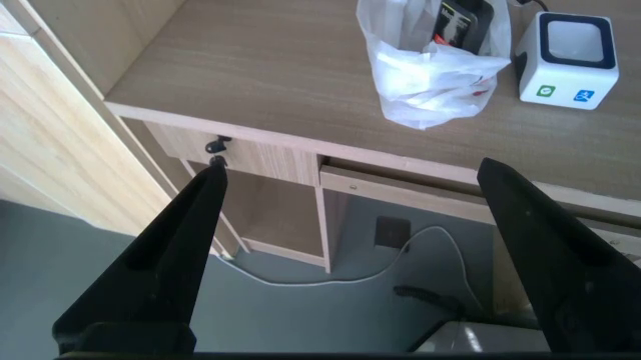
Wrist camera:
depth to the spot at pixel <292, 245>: 100.9 cm
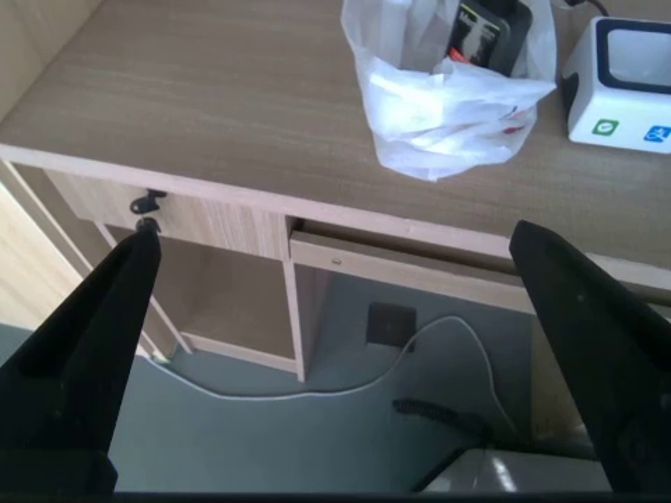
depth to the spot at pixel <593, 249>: 41.9 cm
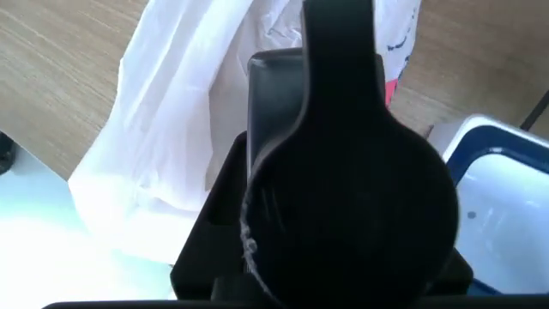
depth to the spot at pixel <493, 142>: 14.8 cm
